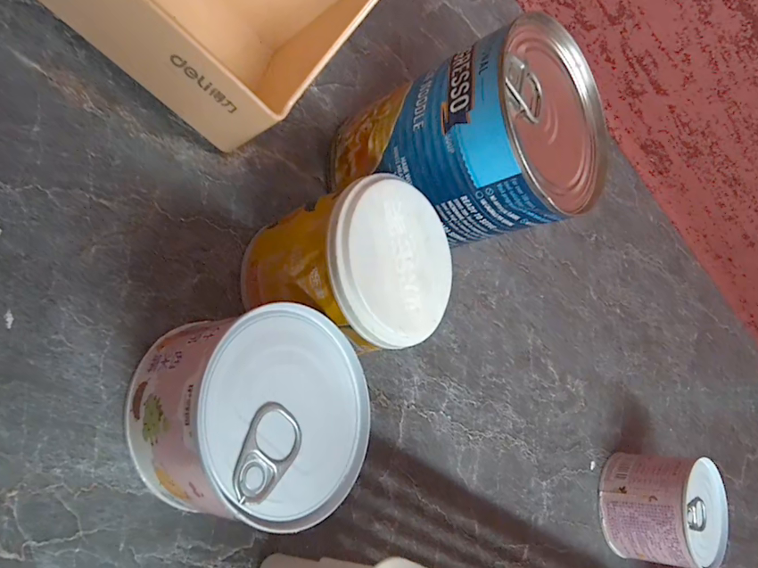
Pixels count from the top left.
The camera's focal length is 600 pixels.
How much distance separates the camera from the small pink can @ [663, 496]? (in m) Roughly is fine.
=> 0.43
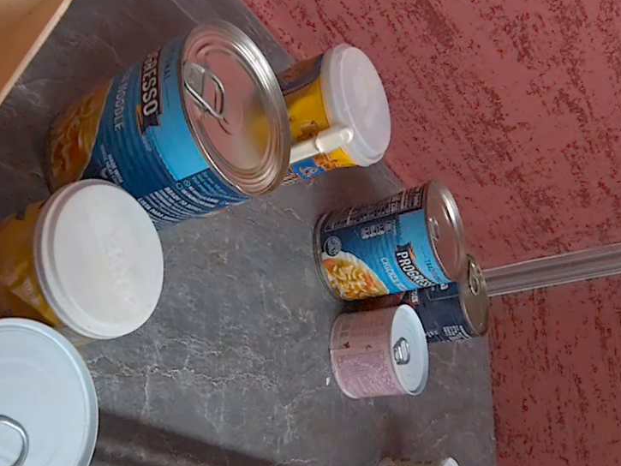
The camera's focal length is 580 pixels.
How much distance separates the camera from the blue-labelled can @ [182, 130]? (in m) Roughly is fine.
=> 0.26
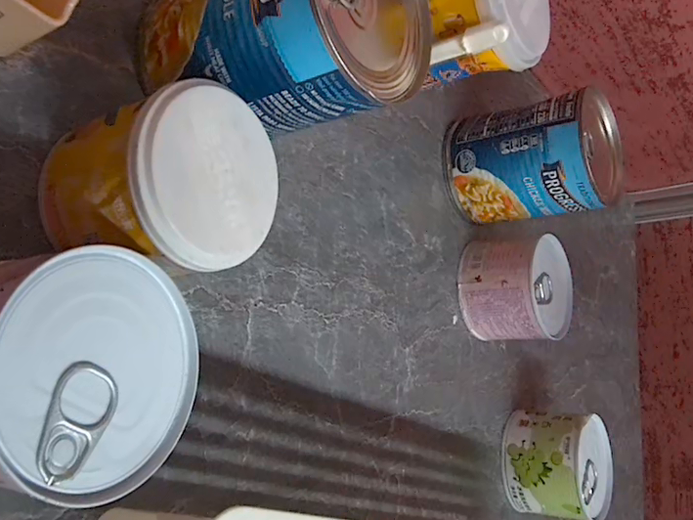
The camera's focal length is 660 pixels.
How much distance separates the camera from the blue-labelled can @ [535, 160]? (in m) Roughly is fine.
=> 0.48
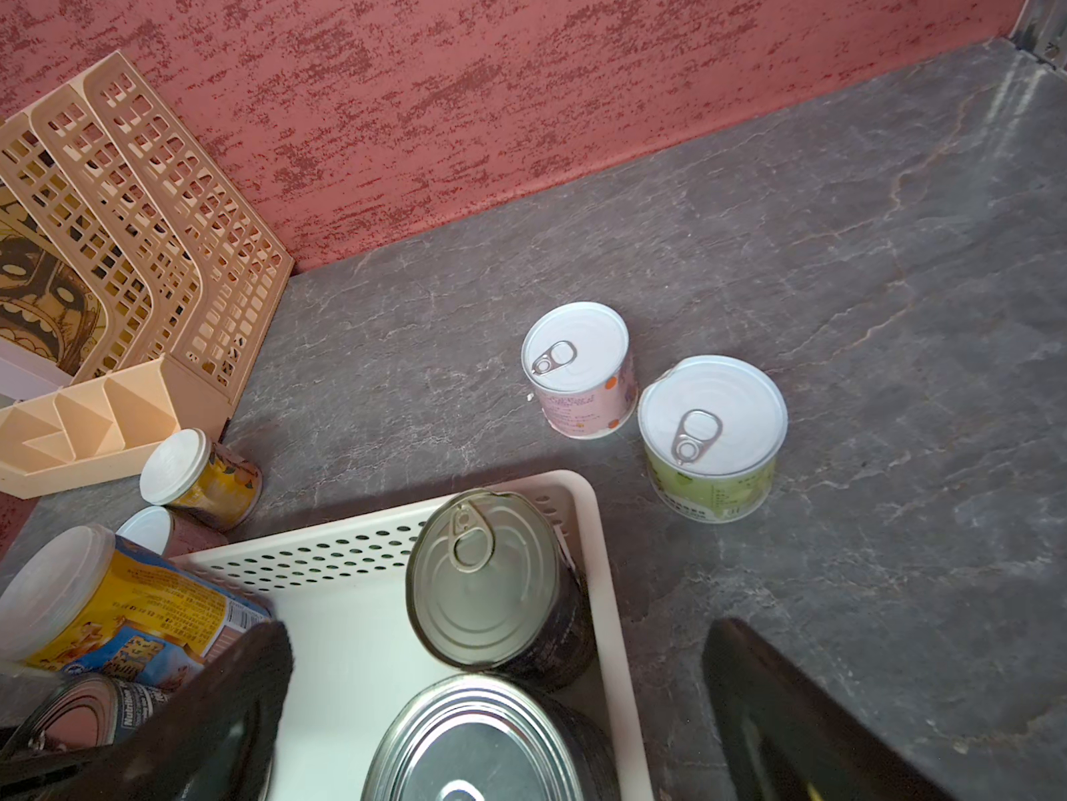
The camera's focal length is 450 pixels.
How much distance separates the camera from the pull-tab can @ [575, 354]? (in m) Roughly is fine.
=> 0.31
